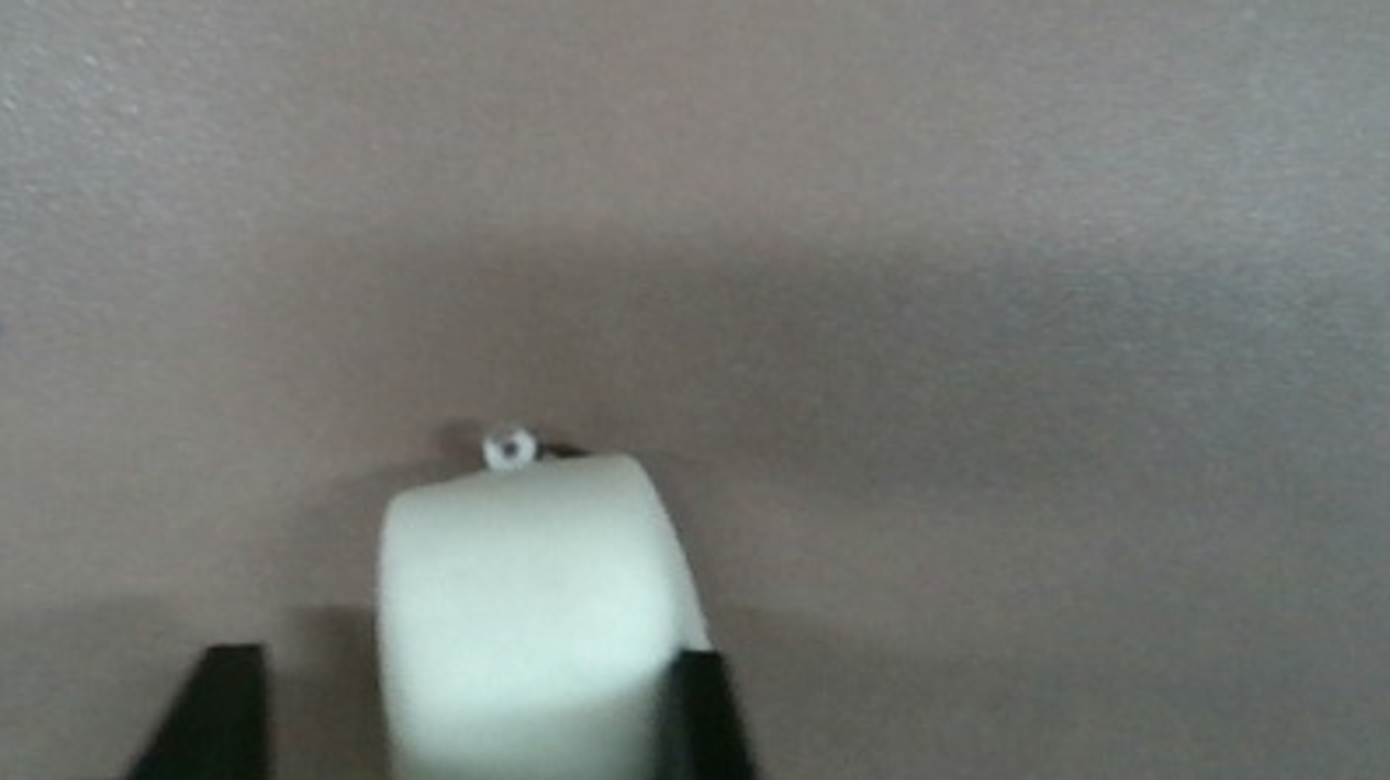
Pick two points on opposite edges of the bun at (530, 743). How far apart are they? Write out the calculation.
Real size ~ 2.8 cm
Edge pixels: (392, 763), (652, 726)
Apparent size = sqrt((652 - 392)**2 + (763 - 726)**2) = 263 px
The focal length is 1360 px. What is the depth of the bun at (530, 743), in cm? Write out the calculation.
Distance = focal length * real size / apparent size = 1360 * 2.8 / 263 = 14.5 cm
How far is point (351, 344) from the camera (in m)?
0.181
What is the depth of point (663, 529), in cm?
15.7
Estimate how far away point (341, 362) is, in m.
0.181
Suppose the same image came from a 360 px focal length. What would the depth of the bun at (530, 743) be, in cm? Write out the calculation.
Distance = focal length * real size / apparent size = 360 * 2.8 / 263 = 3.8 cm
